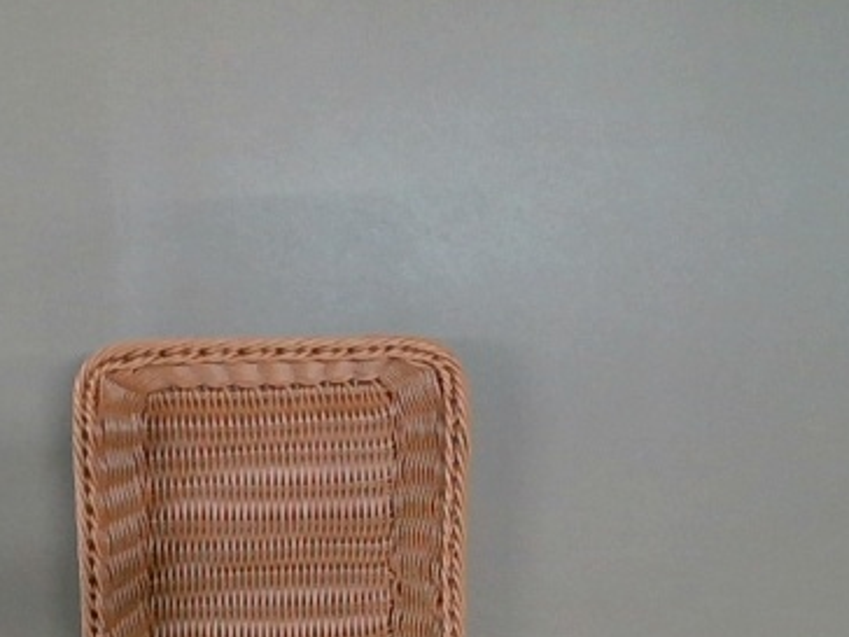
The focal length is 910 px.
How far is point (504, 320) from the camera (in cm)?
61.1
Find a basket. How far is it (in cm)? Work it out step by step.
Location: (269, 486)
Endpoints: (85, 601), (463, 592)
Size in pixels = √((463 - 85)² + (601 - 592)²) = 378 px
Actual size ≈ 23.9 cm
Distance = focal length · actual size / size in pixels = 910 · 23.9 / 378 = 57.5 cm
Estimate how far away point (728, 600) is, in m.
0.647
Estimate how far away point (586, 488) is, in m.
0.630
